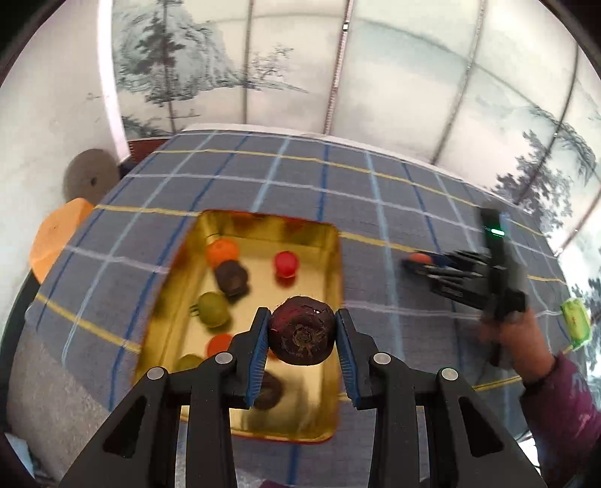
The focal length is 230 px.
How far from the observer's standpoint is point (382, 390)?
0.065 m

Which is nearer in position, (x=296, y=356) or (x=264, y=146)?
(x=296, y=356)

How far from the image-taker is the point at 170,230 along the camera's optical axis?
0.998 feet

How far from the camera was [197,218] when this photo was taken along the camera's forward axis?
256mm

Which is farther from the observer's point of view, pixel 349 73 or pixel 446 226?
pixel 349 73

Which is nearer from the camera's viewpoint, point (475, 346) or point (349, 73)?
point (475, 346)

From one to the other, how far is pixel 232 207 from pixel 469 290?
1.123 feet

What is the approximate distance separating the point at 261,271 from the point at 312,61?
87.8cm

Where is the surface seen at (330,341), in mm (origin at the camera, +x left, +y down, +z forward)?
(-14, 42, 106)

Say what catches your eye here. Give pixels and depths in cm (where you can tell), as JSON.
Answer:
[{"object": "dark purple round fruit", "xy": [302, 338], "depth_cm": 10.3}, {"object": "gold-lined red toffee tin", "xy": [263, 218], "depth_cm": 27.6}, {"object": "grey disc", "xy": [88, 180]}, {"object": "orange round seat", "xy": [56, 240]}]

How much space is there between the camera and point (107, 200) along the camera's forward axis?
33.5 cm

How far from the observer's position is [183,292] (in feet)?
0.794

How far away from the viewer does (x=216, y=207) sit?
34.5cm

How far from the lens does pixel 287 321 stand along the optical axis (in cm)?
10.3

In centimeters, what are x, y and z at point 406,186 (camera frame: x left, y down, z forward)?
(-23.1, -14.9, 45.7)

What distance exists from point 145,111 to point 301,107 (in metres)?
1.033

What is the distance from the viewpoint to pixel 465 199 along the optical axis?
48.0cm

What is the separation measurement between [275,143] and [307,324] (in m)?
0.512
